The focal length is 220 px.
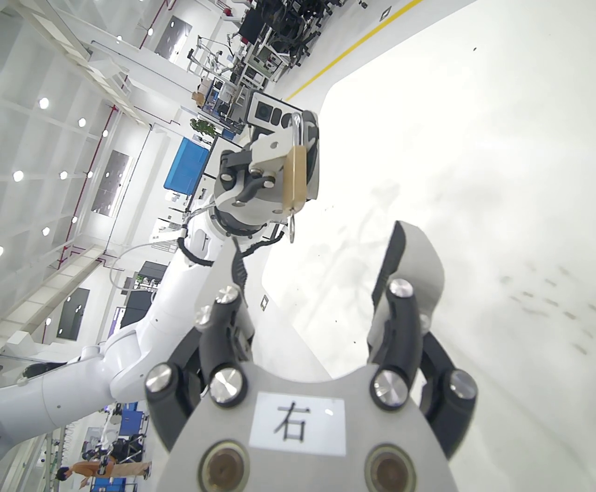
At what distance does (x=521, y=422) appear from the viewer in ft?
0.478

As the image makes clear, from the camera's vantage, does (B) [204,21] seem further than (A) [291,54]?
Yes

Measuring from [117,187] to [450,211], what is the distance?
731.3 centimetres

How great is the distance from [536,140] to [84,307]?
23.624ft

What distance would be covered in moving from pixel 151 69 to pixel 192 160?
405.4 cm

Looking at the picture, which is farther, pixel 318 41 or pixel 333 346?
pixel 318 41

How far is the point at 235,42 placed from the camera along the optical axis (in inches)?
206.82

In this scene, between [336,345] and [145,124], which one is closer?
[336,345]

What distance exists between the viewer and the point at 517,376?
6.22 inches

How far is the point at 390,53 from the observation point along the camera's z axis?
1.382 feet

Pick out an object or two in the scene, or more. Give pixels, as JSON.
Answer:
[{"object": "padlock", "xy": [294, 179]}, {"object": "wire ring", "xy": [292, 229]}]

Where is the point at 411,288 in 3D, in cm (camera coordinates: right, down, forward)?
(4.0, 2.0, 7.9)

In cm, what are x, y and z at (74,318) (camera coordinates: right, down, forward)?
(-514.9, 200.9, 459.8)

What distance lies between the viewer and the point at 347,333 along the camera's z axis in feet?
1.059

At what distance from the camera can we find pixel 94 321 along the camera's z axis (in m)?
4.865

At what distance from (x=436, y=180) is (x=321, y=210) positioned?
0.234 m

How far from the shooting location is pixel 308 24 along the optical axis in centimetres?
374.8

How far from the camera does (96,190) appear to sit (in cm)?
534.0
